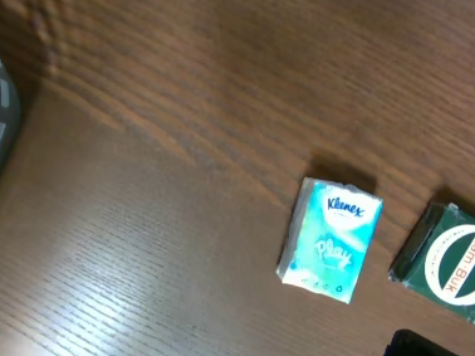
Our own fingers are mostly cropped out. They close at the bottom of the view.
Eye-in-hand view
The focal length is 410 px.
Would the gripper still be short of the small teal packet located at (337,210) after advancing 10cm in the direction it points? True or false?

True.

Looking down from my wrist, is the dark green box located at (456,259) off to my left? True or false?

False.

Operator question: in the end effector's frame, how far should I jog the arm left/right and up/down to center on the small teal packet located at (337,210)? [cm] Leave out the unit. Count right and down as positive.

[10.2, 4.9]

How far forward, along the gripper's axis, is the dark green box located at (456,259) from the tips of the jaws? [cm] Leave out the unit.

16.4

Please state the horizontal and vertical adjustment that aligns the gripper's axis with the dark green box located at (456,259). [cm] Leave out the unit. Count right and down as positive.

[18.6, 8.0]

